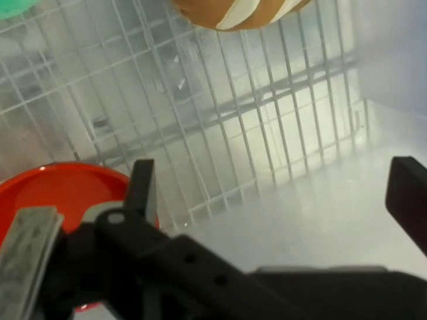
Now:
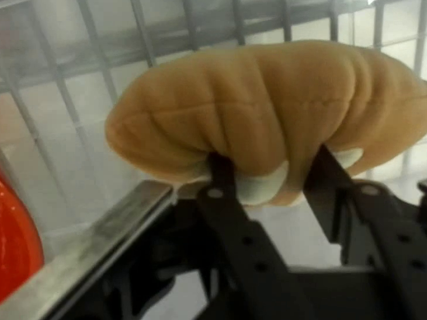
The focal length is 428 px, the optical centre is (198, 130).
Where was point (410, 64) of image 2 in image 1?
[294, 121]
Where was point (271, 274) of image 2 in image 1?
on the gripper
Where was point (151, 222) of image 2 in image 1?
on the gripper
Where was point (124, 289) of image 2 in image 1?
on the gripper
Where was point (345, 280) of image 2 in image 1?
on the gripper
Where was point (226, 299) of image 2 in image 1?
on the gripper
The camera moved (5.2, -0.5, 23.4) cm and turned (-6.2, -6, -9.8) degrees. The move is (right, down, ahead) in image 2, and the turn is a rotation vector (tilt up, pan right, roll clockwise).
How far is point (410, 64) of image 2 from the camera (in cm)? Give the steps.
Same point in image 1: (294, 121)
Lens distortion: small
Without the rotation = (294, 121) rotated by (6.2, 6, 9.8) degrees = (347, 95)
Disparity in x = 347 − 410 = -63 px
Pixels from centre = 347 − 198 = 149 px
Depth = (focal length × move right − pixels from centre × move ahead) ÷ disparity = (428 × 5.2 − 149 × 23.4) ÷ (-63) = (2225.6 − 3486.6) ÷ (-63) = -1261 ÷ (-63) = 20.0 cm
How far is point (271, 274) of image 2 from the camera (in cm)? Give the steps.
Same point in image 1: it moves with the camera, so can't triangulate
Estimated depth ≈ 8.5 cm
